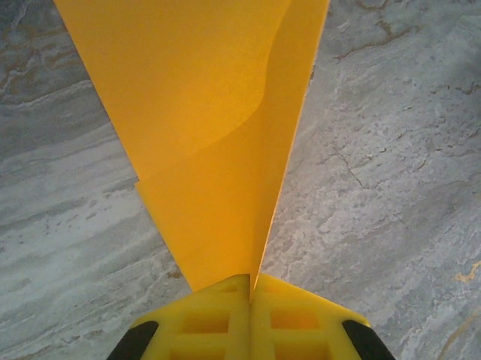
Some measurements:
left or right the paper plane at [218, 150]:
left
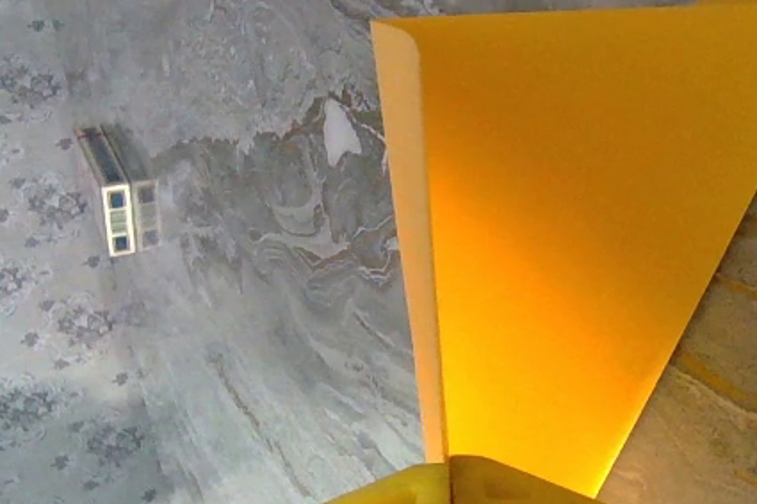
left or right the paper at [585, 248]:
right
